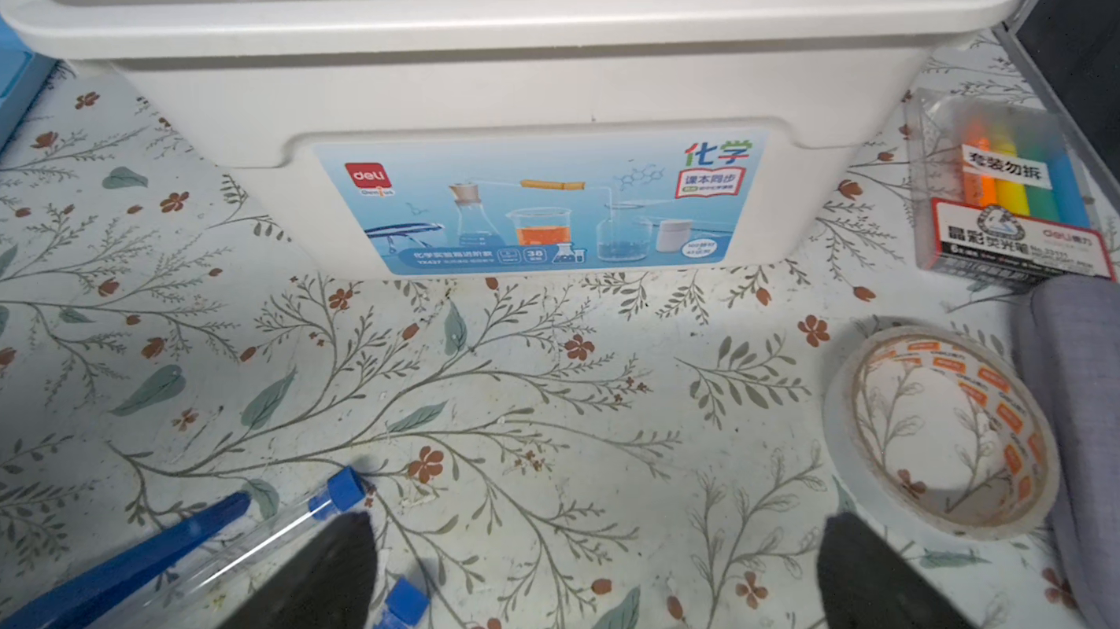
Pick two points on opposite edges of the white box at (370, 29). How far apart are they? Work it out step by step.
Actual span ≈ 28.2 cm
Opposite edges: (16, 29), (977, 29)
Apparent span = 977 − 16 = 961 px
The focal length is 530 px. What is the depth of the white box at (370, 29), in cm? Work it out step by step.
Distance from the camera = focal length × actual span ÷ apparent span = 530 × 28.2 ÷ 961 = 15.6 cm
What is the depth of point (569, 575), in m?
0.23
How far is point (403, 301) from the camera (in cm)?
29.9
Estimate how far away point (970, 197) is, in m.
0.32
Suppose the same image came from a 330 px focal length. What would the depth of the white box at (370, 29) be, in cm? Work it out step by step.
Distance from the camera = focal length × actual span ÷ apparent span = 330 × 28.2 ÷ 961 = 9.7 cm
